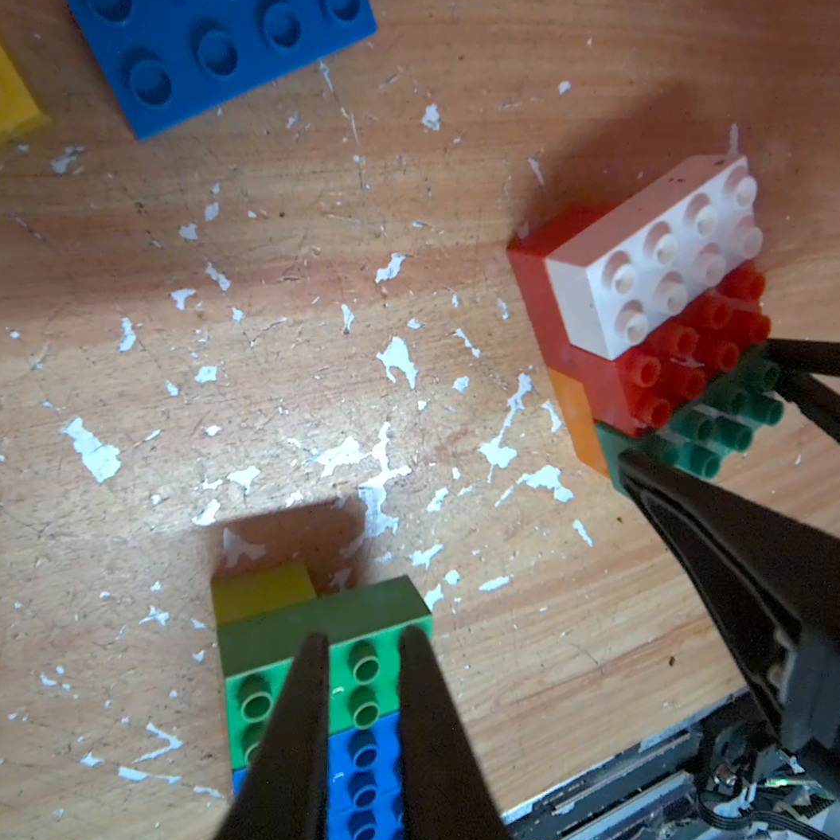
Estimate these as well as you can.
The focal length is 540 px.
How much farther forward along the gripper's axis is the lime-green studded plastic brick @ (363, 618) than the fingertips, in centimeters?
5.0 cm

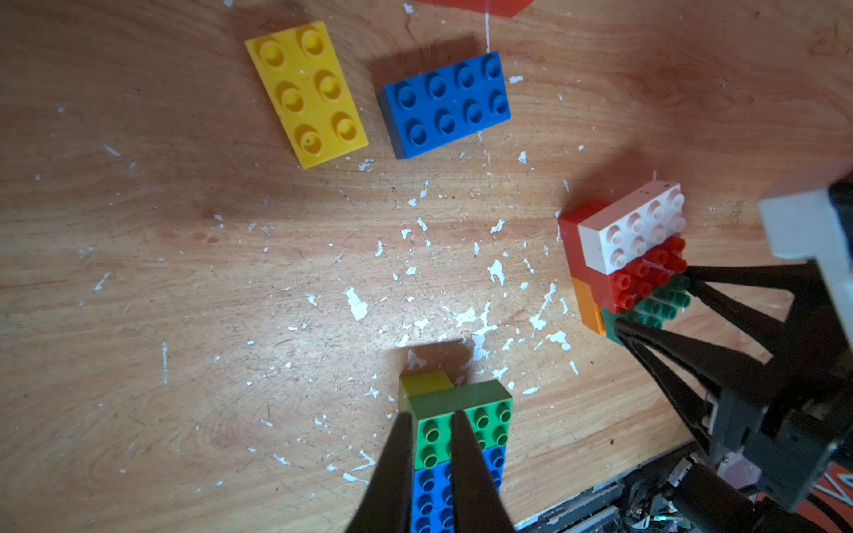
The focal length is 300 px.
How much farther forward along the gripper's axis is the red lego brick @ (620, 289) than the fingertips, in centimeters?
10.9 cm

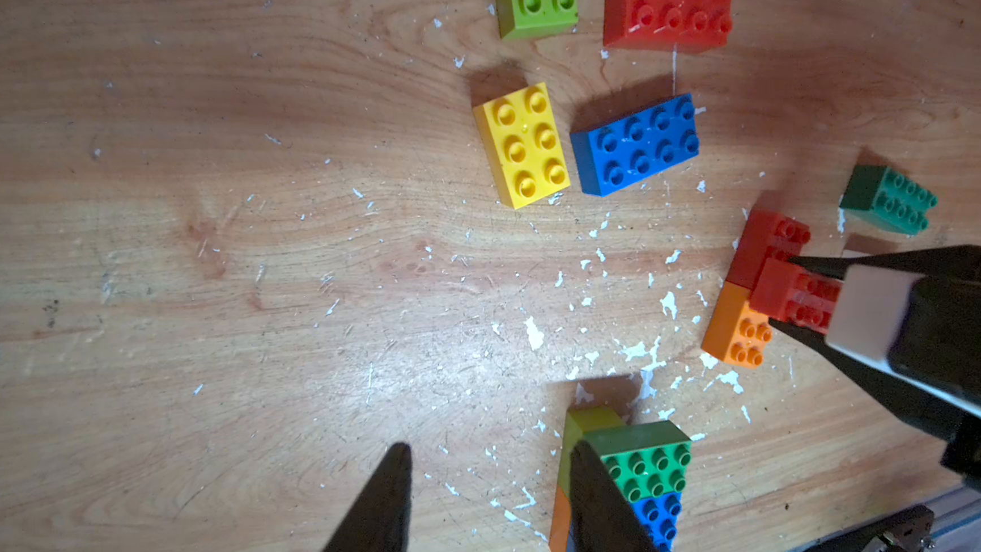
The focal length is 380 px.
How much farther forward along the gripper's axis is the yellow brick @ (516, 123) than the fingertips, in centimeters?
11.7 cm

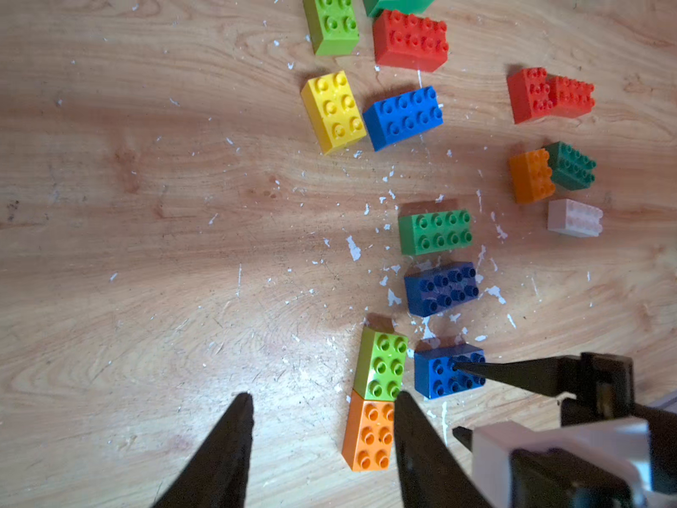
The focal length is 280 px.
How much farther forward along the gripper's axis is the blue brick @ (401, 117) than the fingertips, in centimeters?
19.1 cm

